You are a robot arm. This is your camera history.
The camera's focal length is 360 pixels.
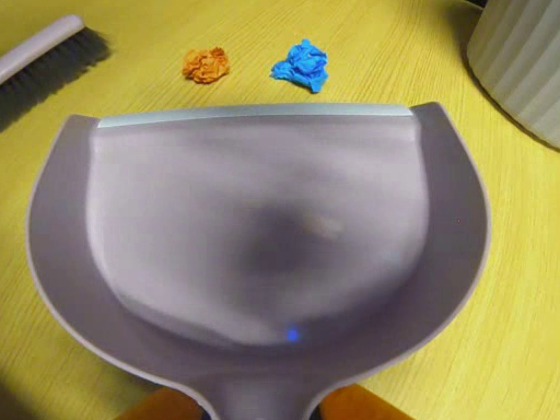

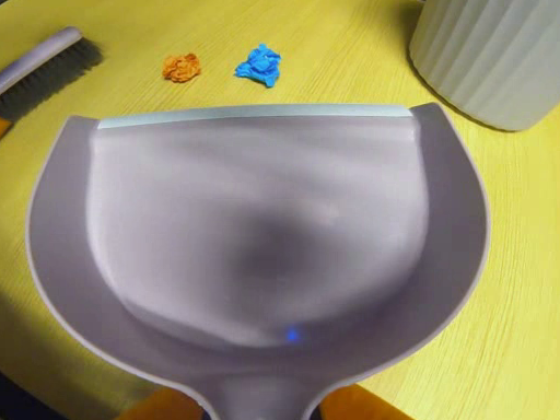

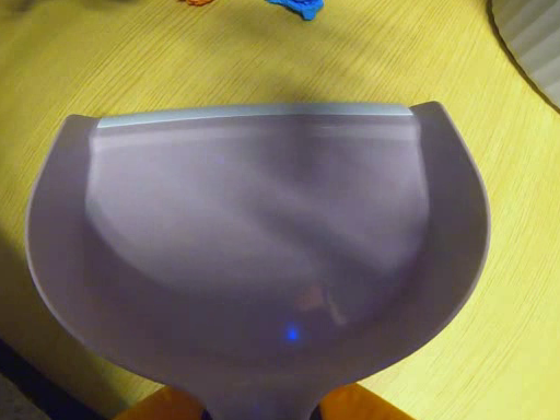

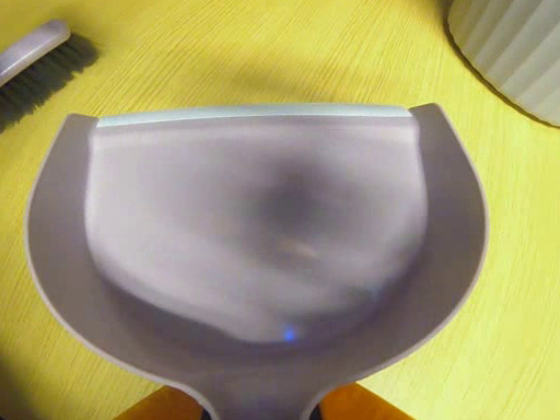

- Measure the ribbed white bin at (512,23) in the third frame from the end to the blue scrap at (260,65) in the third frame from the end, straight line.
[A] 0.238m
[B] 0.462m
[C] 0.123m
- [A]
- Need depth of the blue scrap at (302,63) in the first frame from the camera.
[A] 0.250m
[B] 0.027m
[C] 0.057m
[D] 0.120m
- [A]
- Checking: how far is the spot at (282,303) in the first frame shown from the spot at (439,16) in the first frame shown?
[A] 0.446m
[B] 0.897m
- [A]
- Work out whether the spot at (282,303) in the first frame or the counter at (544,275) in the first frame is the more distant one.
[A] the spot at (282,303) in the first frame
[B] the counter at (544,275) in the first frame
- [B]
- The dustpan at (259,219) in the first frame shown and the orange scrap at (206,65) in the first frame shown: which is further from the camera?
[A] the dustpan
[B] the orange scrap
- [B]
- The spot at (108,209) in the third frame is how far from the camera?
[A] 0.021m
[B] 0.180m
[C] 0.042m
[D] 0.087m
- [B]
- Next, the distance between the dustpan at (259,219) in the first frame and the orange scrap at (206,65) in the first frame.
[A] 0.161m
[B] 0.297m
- [A]
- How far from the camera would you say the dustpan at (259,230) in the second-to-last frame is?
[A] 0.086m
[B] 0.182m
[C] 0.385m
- [B]
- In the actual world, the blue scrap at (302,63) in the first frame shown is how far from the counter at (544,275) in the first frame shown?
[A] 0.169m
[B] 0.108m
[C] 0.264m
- [C]
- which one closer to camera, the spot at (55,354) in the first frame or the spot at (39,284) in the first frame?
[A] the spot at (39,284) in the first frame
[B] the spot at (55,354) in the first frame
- [A]
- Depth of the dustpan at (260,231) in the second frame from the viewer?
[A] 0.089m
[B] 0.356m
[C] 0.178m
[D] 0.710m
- [C]
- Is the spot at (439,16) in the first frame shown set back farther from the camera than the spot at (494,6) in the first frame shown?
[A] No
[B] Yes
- [B]
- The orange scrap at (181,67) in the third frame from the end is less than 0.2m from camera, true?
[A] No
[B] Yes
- [A]
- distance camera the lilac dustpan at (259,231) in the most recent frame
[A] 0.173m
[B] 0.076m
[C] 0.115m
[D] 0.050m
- [A]
